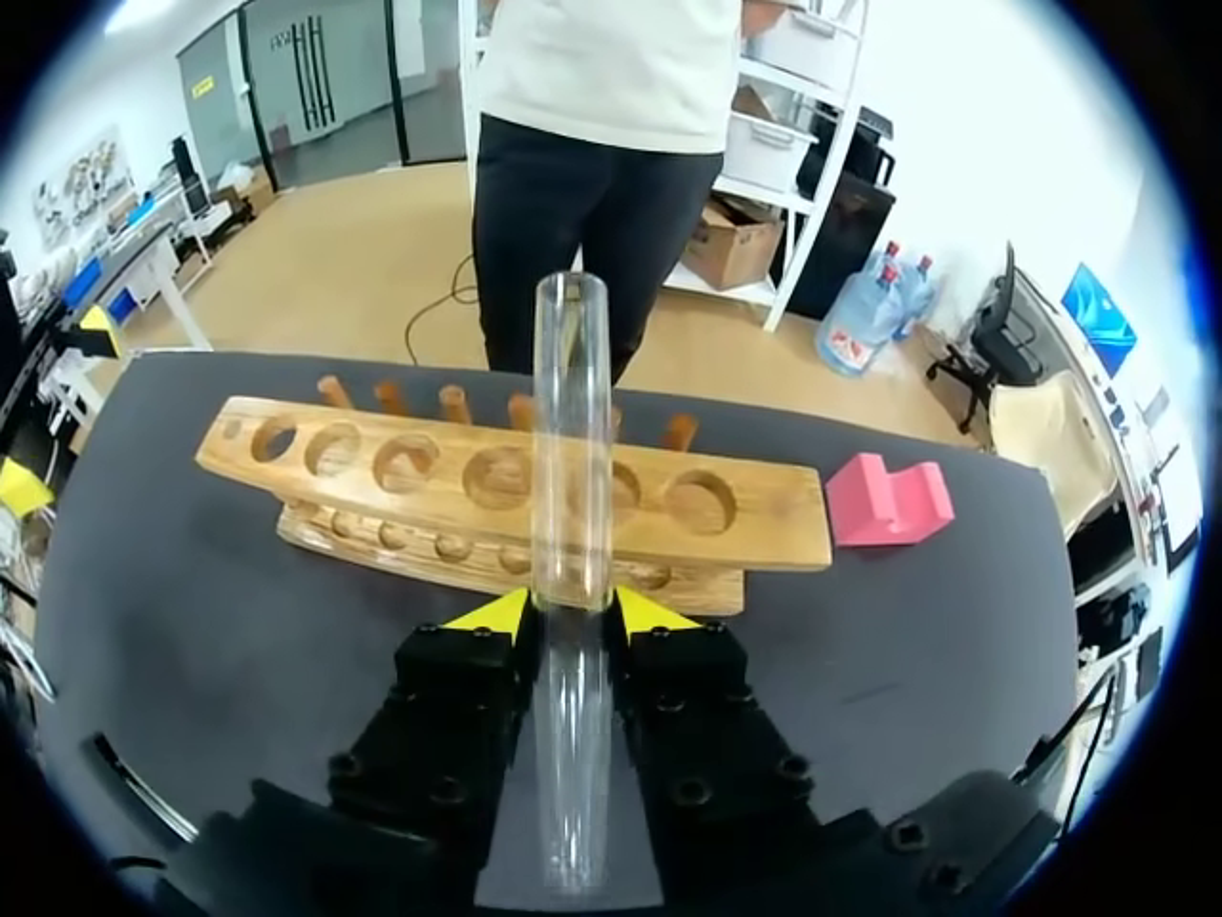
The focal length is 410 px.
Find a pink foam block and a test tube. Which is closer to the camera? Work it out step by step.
Pink foam block: at (875, 505), depth: about 17.0 cm
Test tube: at (569, 511), depth: about 9.8 cm
Depths: 9.8 < 17.0
Closer to the camera: test tube
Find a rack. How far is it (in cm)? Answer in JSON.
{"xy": [766, 295], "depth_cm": 135.7}
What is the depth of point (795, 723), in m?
0.143
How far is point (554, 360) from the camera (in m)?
0.110
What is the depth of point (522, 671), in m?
0.080
